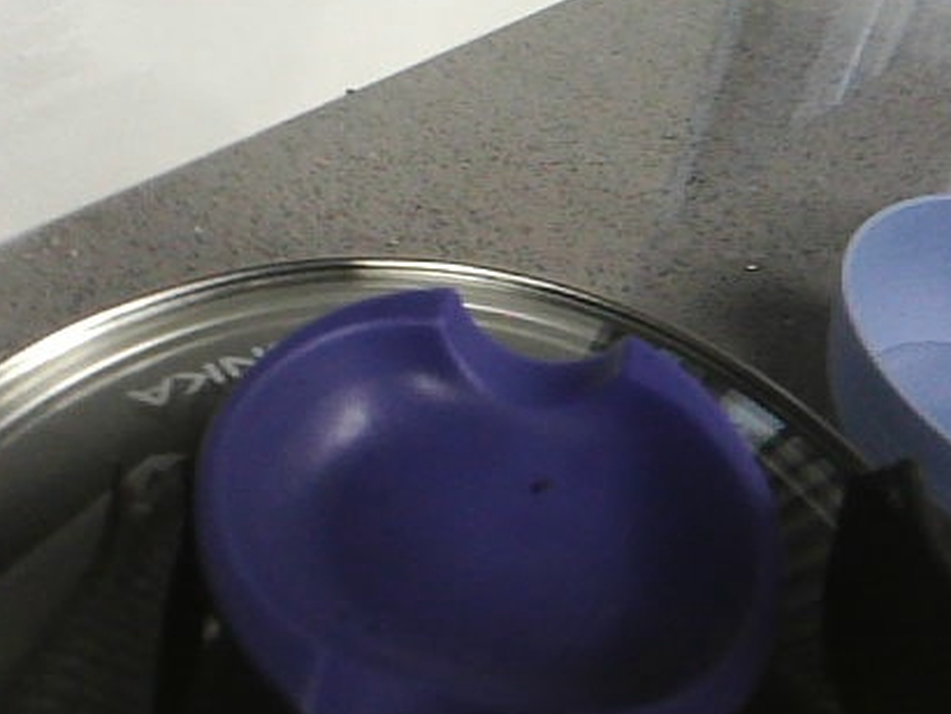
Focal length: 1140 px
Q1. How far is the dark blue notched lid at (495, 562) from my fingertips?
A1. 0.4 inches

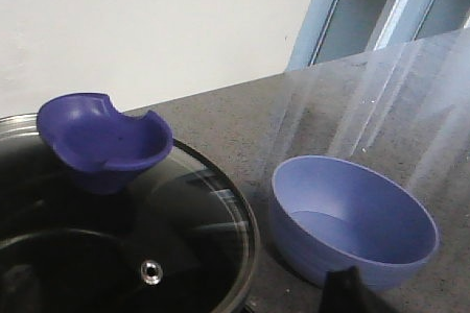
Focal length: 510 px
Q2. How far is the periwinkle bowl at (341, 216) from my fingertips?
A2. 16.7 inches

